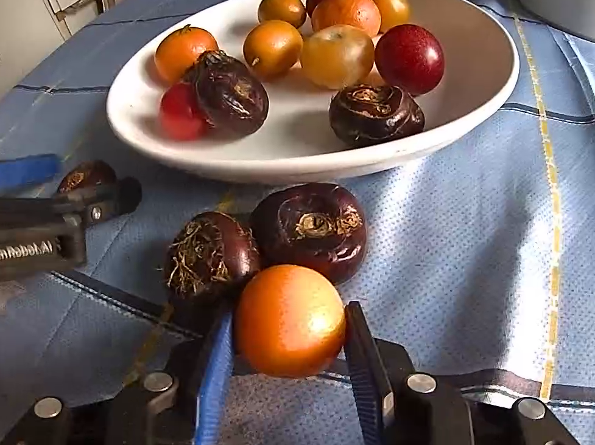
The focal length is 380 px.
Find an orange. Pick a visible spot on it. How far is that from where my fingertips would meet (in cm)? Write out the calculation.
Where the fingertips would meet: pixel (294, 321), depth ≈ 12.9 cm
Orange: pixel (290, 321), depth ≈ 10.3 cm
Forward = object depth − fingertip depth = 10.3 − 12.9 = -2.6 cm
Right of the fingertips ≈ -0.1 cm
Down from the fingertips ≈ -0.7 cm
Straight-line distance = √(forward² + right² + down²) = √((-2.6)² + (-0.1)² + (-0.7)²) = 2.7 cm
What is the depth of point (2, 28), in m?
0.874
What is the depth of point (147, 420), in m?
0.063
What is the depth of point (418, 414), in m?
0.068
